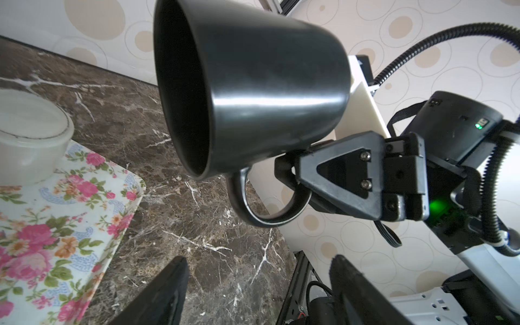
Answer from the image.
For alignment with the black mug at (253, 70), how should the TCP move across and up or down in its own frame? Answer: To line the gripper up with the black mug at (253, 70) in its own frame, it should move 0.1 centimeters to the left and 8.6 centimeters up.
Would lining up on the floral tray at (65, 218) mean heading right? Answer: No
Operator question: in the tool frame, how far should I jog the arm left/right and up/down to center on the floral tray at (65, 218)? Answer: Move 26.0 centimeters to the left and 8.7 centimeters down.
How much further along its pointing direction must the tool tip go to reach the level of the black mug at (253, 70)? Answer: Around 2.1 centimeters to go.
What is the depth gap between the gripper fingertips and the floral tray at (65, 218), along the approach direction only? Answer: About 13.2 centimeters, forward only.
